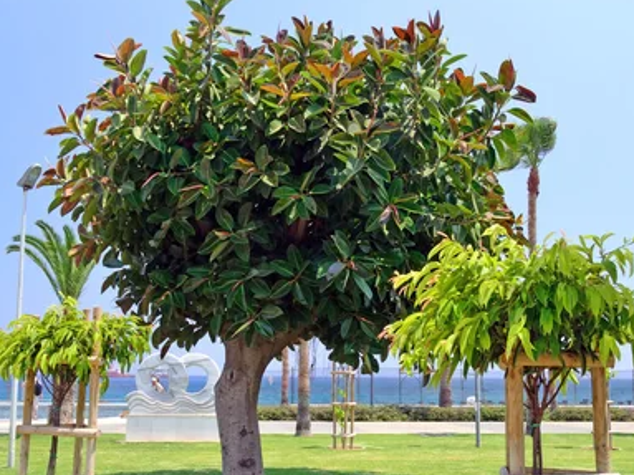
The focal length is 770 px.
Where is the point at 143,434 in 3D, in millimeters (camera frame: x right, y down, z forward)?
(-4263, 4829, 18830)

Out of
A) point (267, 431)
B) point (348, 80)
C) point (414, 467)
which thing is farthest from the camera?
point (267, 431)

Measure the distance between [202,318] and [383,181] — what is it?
8.61ft

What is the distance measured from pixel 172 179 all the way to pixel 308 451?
1014 centimetres

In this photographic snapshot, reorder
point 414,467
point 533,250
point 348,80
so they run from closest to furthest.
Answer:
1. point 533,250
2. point 348,80
3. point 414,467

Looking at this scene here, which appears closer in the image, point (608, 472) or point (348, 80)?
point (608, 472)

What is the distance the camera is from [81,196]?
8184 millimetres

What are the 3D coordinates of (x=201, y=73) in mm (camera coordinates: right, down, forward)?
(-1194, -1688, 7985)

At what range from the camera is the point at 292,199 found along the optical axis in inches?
288

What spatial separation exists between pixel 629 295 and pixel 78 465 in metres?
4.73

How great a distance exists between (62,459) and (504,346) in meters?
12.0

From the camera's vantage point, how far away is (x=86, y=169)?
8.48m

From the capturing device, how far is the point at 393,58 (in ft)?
25.9

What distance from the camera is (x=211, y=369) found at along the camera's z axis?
18.7m

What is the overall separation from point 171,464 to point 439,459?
16.3 ft

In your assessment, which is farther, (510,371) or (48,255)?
(48,255)

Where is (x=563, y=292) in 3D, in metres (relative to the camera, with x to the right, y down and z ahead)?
(1.19, 0.26, 3.75)

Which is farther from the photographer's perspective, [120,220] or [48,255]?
[48,255]

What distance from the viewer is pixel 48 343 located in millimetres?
6039

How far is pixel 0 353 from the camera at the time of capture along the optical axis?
6130 mm

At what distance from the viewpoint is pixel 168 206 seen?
7900 mm

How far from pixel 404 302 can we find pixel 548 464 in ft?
21.5

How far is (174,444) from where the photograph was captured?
18.0 m
